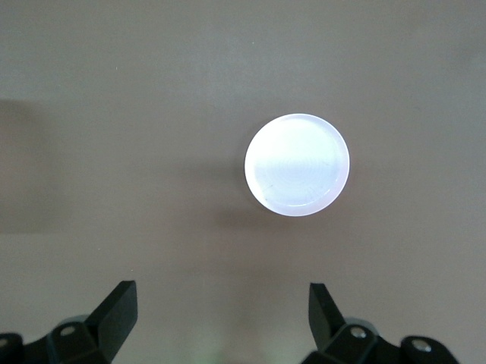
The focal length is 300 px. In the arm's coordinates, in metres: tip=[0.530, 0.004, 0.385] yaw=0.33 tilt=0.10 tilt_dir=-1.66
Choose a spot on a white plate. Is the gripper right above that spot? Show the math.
White plate: at (298, 155)
Where the gripper would land: (244, 175)
Error right in the picture ≈ 0.095 m
Error up in the picture ≈ 0.032 m
Picture right, in the arm's axes = (cos(yaw), sin(yaw)) = (cos(0.33), sin(0.33)) = (0.946, 0.324)
Picture up, in the arm's axes = (-sin(yaw), cos(yaw)) = (-0.324, 0.946)
Move = error right × picture right + error up × picture up = 0.095 × (0.946, 0.324) + 0.032 × (-0.324, 0.946) = (0.080, 0.061) m
New position = tip + move = (0.530, 0.004) + (0.080, 0.061) = (0.610, 0.065) m
Length of the move = √(0.080² + 0.061²) = 0.101 m
Lined up (within 0.02 m)? 0.101 ≥ 0.02, so no
